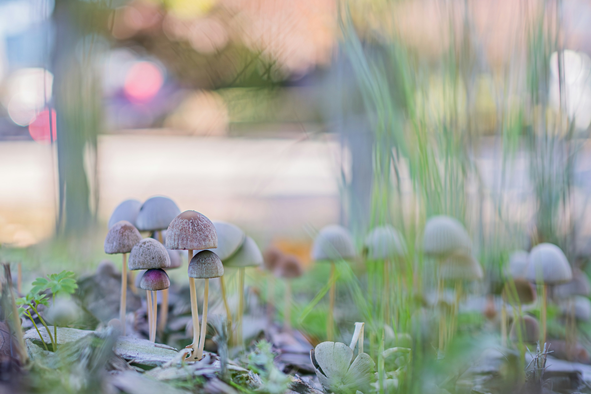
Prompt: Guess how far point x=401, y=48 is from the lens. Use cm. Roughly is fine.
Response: 36 cm

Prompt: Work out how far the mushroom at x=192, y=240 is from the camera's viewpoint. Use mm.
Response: 269 mm

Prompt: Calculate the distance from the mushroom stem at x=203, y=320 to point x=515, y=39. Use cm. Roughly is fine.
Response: 34 cm

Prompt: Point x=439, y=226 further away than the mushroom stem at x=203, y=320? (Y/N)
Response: Y

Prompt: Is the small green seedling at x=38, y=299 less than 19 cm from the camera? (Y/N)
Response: N

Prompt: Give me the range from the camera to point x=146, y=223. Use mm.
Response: 312 mm

